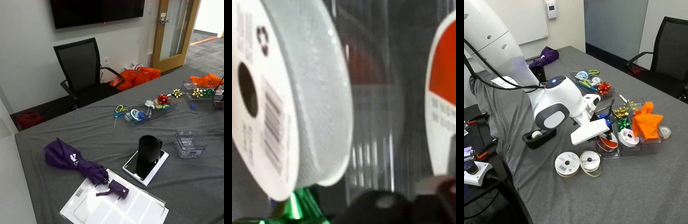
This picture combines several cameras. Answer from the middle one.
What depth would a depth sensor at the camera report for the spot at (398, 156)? 23.2 centimeters.
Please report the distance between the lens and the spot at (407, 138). 22.7 centimeters.
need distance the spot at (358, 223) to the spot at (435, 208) 2.3 centimeters.
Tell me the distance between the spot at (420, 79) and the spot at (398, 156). 4.1 centimeters.
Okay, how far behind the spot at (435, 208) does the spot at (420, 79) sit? 9.2 centimeters.
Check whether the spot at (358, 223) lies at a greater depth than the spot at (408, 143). Nope.
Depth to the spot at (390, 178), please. 23.7 centimeters.
